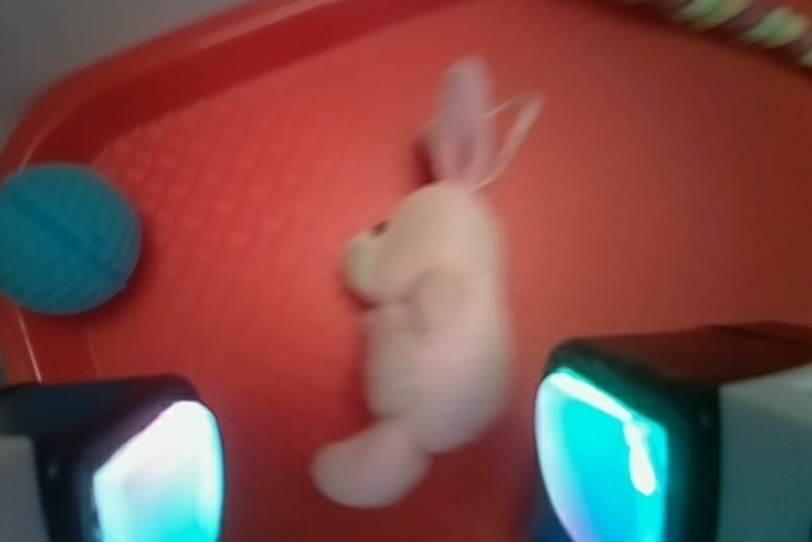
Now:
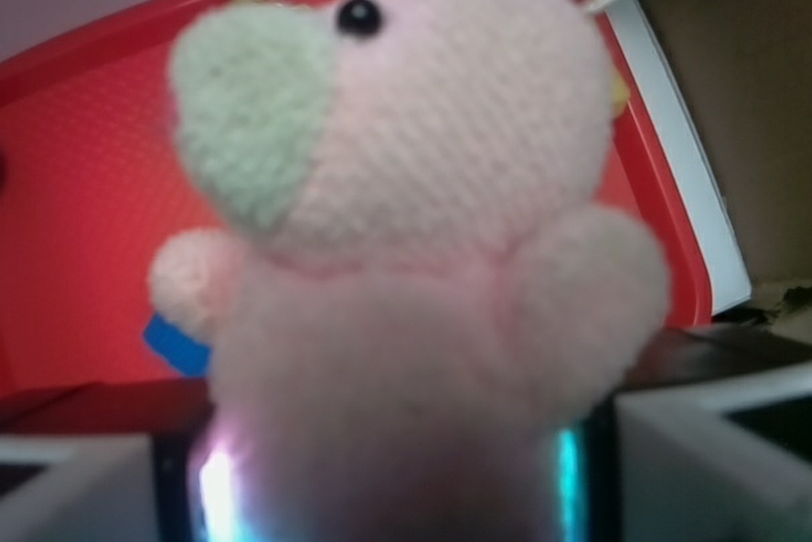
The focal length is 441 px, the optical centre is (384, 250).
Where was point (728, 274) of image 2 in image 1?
out of view
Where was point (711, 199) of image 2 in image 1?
out of view
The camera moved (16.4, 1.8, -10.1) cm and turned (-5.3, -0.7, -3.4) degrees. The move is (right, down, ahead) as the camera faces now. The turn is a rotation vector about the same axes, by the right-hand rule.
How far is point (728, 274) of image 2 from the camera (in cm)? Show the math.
In image 1: out of view, so can't triangulate
Depth by eye: about 25.8 cm
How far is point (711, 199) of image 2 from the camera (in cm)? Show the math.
In image 1: out of view, so can't triangulate
Depth by eye: about 26.1 cm
